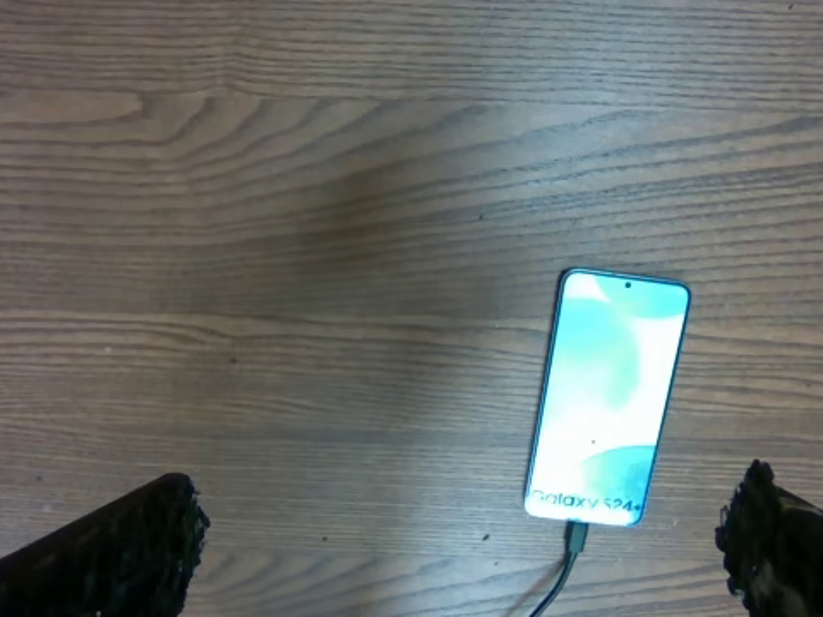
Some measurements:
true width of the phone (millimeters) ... 75
